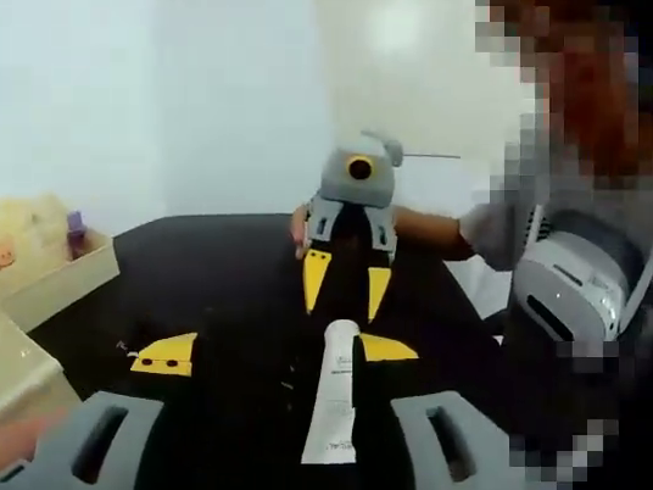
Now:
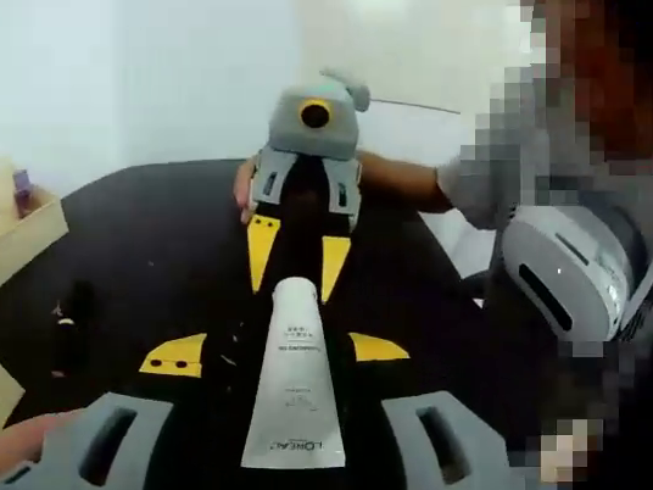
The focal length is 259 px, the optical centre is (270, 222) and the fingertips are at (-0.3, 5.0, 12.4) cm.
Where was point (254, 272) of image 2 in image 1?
[308, 294]
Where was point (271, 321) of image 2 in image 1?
[324, 353]
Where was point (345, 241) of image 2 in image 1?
[386, 272]
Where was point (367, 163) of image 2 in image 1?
[400, 216]
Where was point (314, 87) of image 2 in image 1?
[358, 144]
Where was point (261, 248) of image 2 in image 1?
[315, 275]
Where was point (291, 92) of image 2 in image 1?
[341, 148]
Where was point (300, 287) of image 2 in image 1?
[347, 327]
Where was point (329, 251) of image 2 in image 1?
[374, 279]
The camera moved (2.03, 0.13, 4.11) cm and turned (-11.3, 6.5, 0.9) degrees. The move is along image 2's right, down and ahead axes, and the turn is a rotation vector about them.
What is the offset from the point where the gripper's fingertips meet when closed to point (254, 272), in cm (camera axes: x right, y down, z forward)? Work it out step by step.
Match in image 1: (308, 294)
Lens distortion: too large to triangulate
Depth by eye ≈ 16.9 cm
Right of the camera = (x − centre x) × depth ÷ focal length = (254 − 270) × 16.9 ÷ 259 = -1.0 cm
Down from the camera = (y − centre y) × depth ÷ focal length = (272 − 222) × 16.9 ÷ 259 = 3.3 cm
Offset = (right, down, depth) − fingertips = (-1.0, 3.3, 16.9) − (-0.3, 5.0, 12.4) = (-0.7, -1.7, 4.5) cm
Between the fingers? no
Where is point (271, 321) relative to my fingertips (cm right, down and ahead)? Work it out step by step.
Match in image 1: (324, 353)
Lens distortion: too large to triangulate
Depth by eye ≈ 13.4 cm
Right of the camera ≈ 0.1 cm
Down from the camera ≈ 5.4 cm
Offset = (right, down, depth) − fingertips = (0.1, 5.4, 13.4) − (-0.3, 5.0, 12.4) = (0.4, 0.4, 1.0) cm
Between the fingers? maybe
